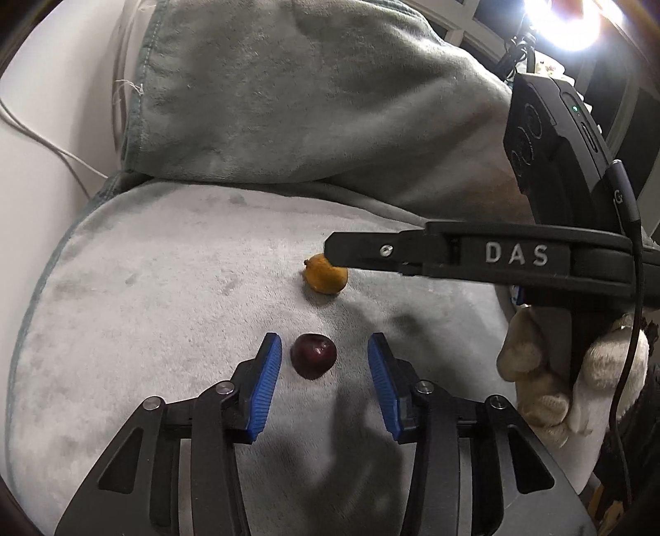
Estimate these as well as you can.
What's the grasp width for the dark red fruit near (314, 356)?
1.0 inches.
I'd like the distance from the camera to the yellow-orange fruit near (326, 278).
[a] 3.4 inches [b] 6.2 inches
b
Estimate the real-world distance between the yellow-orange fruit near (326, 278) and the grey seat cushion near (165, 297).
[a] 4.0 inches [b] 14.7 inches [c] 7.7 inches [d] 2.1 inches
a
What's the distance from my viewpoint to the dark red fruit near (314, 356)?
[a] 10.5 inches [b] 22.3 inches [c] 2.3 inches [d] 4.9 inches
d
